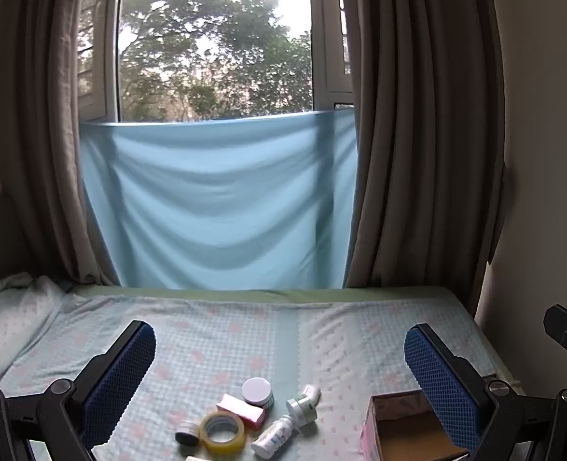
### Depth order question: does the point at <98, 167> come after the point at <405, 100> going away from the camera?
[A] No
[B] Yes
B

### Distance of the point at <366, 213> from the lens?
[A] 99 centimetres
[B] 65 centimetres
A

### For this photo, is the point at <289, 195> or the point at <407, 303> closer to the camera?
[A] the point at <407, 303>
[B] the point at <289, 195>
A

